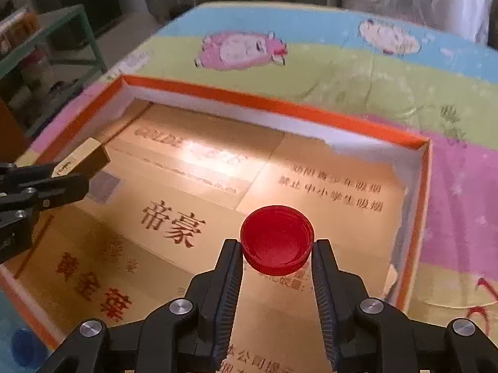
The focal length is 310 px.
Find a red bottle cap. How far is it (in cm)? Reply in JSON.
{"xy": [278, 236], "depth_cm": 12.2}
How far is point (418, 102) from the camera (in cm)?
27.8
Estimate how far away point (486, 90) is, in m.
0.295
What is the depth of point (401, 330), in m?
0.062
